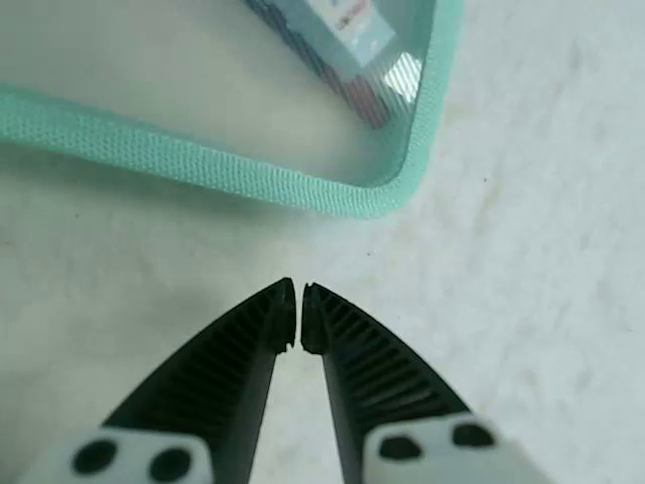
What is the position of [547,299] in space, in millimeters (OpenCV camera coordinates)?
(91, 24, 192)

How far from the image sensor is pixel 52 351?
5.57 inches

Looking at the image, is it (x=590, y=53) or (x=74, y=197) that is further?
(x=590, y=53)

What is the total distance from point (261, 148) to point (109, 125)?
0.050m

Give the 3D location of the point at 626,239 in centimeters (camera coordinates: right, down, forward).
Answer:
(13.3, -0.1, 20.6)

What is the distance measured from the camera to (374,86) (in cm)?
17.2

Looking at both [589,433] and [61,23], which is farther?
[589,433]

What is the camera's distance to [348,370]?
0.099 meters

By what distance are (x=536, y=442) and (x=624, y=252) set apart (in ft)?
0.302

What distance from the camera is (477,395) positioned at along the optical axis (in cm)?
18.4

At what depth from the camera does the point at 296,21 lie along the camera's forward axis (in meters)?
0.163

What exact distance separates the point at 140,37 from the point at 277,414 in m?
0.136

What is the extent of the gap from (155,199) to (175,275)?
2.7 centimetres

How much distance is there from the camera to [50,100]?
5.20 inches

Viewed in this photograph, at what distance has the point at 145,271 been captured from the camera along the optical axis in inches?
5.97

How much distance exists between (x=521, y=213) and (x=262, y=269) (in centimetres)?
10.9

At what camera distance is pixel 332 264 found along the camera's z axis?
167 millimetres

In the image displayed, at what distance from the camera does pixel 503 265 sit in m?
0.186

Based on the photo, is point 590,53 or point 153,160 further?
point 590,53

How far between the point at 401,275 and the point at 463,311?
3.0 cm

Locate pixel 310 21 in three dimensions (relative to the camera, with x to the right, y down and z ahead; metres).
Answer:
(-0.008, -0.079, 0.164)
